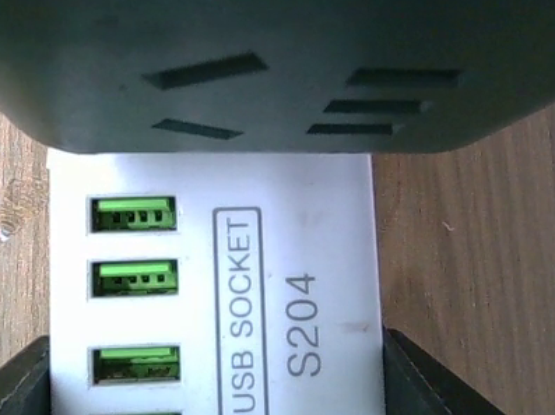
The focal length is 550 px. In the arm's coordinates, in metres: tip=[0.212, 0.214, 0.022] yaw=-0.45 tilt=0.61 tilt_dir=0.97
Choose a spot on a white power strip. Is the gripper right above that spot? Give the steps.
White power strip: at (215, 327)
Where the gripper would land: (218, 364)
Error right in the picture ≈ -0.003 m
Error up in the picture ≈ 0.009 m
Picture right, in the arm's axes = (cos(yaw), sin(yaw)) = (cos(-0.45), sin(-0.45)) = (0.900, -0.435)
Picture up, in the arm's axes = (-sin(yaw), cos(yaw)) = (0.435, 0.900)
Move = error right * picture right + error up * picture up = -0.003 * (0.900, -0.435) + 0.009 * (0.435, 0.900) = (0.001, 0.009) m
Goal = tip + move = (0.212, 0.214) + (0.001, 0.009) = (0.213, 0.223) m
Length of the move = sqrt(0.001^2 + 0.009^2) = 0.009 m
Lined up (within 0.02 m)? 0.009 < 0.02, so yes
